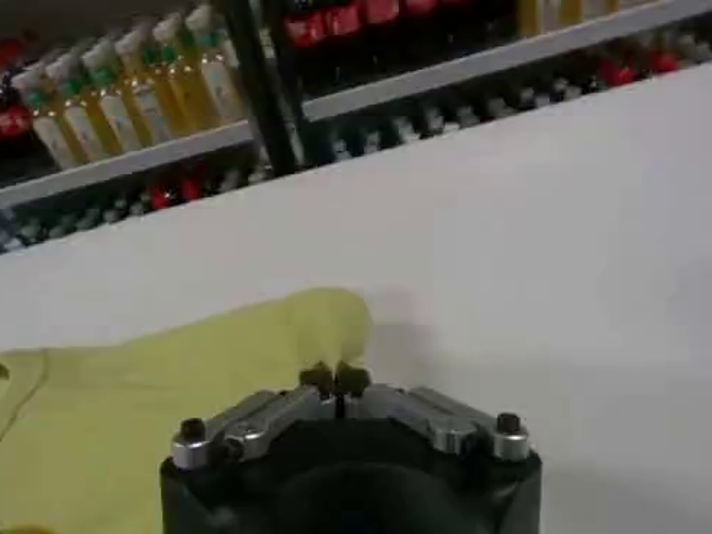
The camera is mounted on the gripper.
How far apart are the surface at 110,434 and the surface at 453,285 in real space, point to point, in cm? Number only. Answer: 21.5
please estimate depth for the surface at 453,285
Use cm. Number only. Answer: 29.7
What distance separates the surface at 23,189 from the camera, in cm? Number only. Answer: 96.3
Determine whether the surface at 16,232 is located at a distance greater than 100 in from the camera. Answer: No.
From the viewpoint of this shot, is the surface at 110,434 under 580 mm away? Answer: Yes.
